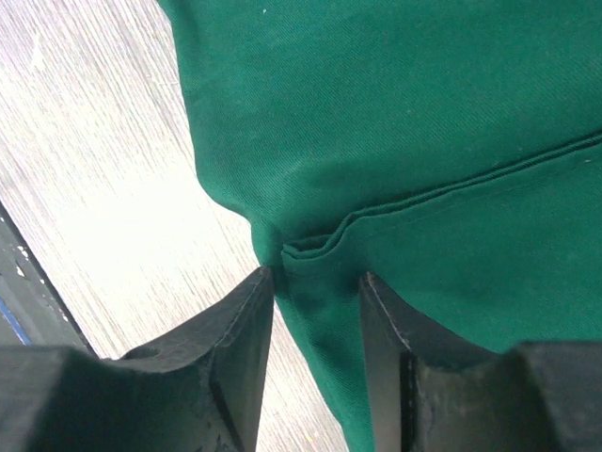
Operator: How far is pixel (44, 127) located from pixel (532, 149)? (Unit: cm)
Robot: 26.9 cm
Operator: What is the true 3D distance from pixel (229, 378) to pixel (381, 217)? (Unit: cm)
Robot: 7.7 cm
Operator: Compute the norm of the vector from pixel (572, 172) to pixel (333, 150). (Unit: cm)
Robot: 7.6 cm
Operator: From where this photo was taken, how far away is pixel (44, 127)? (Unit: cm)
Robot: 25.8 cm
